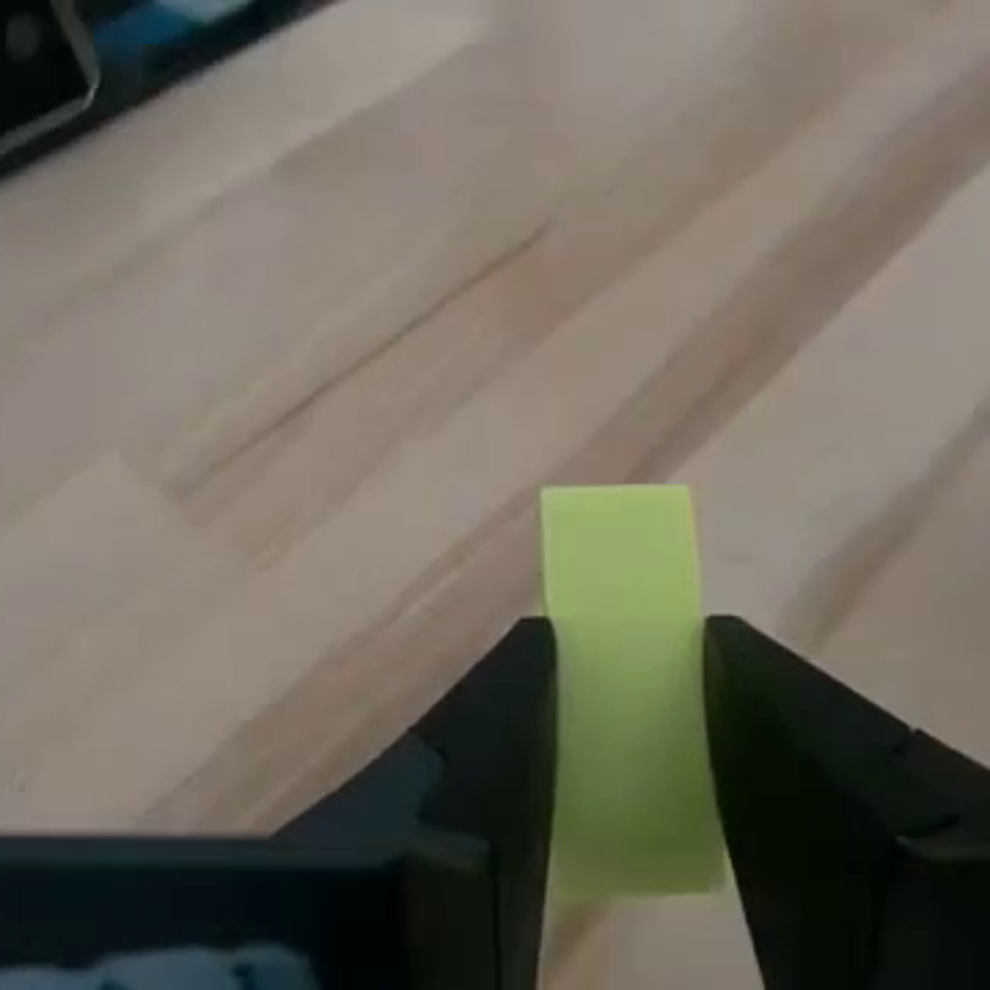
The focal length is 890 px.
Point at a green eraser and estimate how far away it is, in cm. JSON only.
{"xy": [633, 820], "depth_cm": 9.7}
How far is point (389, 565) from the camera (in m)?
0.18
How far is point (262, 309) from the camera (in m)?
0.22
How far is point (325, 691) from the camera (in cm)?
17.1
